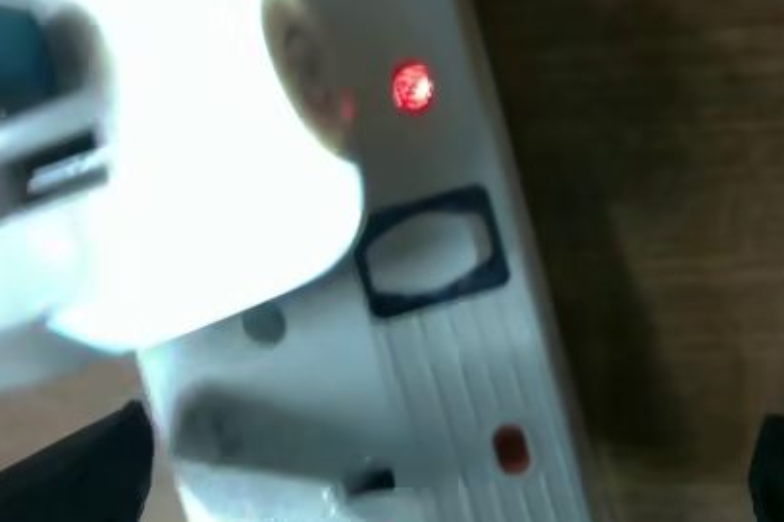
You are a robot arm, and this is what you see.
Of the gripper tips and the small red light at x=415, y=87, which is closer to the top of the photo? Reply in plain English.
The small red light at x=415, y=87 is closer to the top edge than the gripper tips.
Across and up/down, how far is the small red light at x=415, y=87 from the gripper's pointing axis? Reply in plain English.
It's 0.2 inches left and 2.0 inches up.
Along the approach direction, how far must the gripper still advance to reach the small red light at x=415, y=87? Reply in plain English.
0.6 inches forward.
